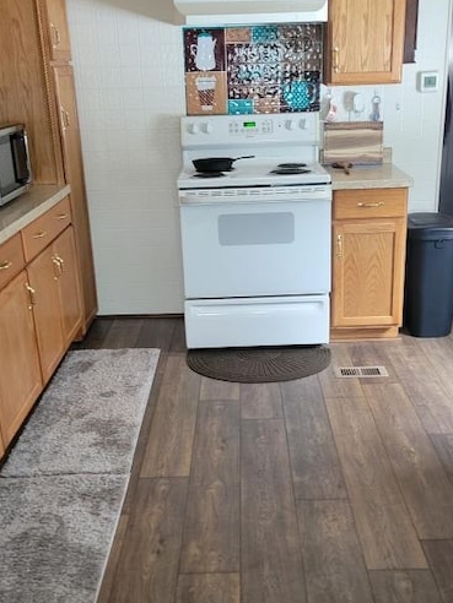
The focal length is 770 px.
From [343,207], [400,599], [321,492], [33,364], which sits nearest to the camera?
[400,599]

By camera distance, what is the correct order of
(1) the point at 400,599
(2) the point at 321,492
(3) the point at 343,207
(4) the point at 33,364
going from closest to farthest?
(1) the point at 400,599 → (2) the point at 321,492 → (4) the point at 33,364 → (3) the point at 343,207

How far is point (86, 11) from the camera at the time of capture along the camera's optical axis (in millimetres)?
4310

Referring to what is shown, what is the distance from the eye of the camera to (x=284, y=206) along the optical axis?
3956 mm

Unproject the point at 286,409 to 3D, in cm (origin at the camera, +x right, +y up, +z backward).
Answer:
(27, -49, -344)

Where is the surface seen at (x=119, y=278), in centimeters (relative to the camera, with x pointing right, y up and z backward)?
(-64, 13, -471)

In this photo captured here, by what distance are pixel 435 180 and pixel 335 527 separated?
8.67ft

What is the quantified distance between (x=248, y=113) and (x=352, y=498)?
2.47 metres

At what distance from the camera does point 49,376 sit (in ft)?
11.8

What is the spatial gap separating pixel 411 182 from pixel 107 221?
1.76 m

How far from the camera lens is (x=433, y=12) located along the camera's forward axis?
432 cm

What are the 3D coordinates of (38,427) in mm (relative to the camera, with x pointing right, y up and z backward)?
(-812, -545, -3329)

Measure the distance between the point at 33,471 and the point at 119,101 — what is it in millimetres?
2302

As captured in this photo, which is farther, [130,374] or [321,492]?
[130,374]

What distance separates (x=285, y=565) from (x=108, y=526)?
63 cm

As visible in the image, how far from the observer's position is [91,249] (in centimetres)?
462

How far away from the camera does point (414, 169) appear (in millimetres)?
4559

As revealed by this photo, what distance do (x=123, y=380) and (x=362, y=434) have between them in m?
1.25

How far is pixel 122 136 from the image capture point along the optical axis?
4.48 m

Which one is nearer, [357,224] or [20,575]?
[20,575]

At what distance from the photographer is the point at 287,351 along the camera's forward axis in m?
4.14

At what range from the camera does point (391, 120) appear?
4.48 metres

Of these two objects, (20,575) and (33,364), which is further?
(33,364)
